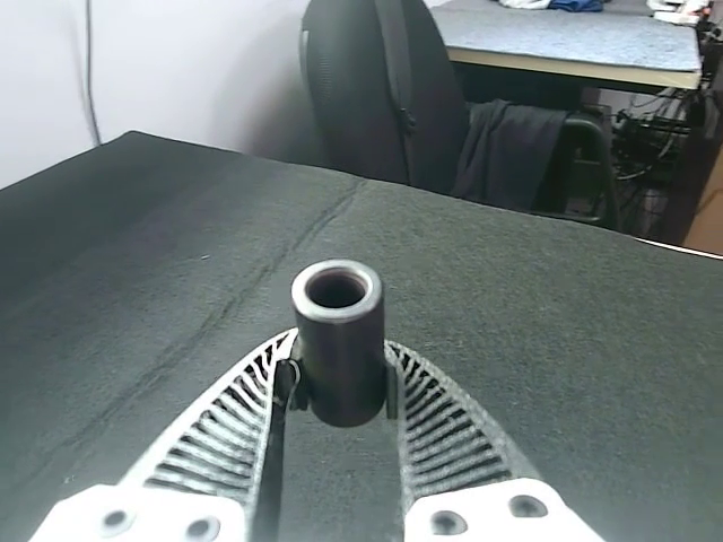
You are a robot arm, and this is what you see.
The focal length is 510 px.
Can you tell me which is farther away, the dark sleeve seen at (x=337, y=340) or the surface at (x=382, y=481)? -> the surface at (x=382, y=481)
Quick one: depth of the surface at (x=465, y=269), in centimeters? -> 35.8 centimetres
Looking at this photo, would you say the surface at (x=251, y=429) is nearer to the camera than the surface at (x=586, y=33)? -> yes
Does the surface at (x=70, y=227) lie beyond 70 centimetres of the camera? -> no
What is the true 3D distance from the surface at (x=70, y=227) to the dark sleeve seen at (x=337, y=340), in centimeters? -> 39.1 centimetres
What is the distance between the camera and the surface at (x=209, y=430), in centimeters? -> 9.5 centimetres
